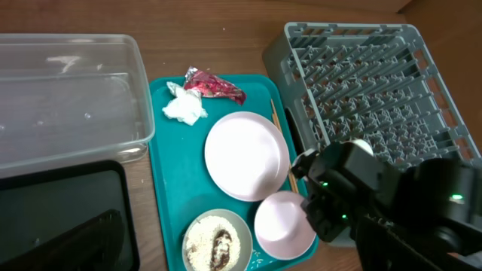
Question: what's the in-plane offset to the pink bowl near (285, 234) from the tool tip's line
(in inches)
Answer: right by 3.3 in, then down by 12.2 in

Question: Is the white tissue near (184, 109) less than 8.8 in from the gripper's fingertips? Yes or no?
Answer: no

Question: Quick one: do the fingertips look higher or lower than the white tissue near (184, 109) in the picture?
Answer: lower

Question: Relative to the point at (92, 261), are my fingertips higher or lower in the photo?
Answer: higher

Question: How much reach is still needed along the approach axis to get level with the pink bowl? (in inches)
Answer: approx. 10.8 in

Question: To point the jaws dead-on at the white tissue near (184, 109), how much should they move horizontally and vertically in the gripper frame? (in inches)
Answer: left by 4.3 in, then down by 3.5 in

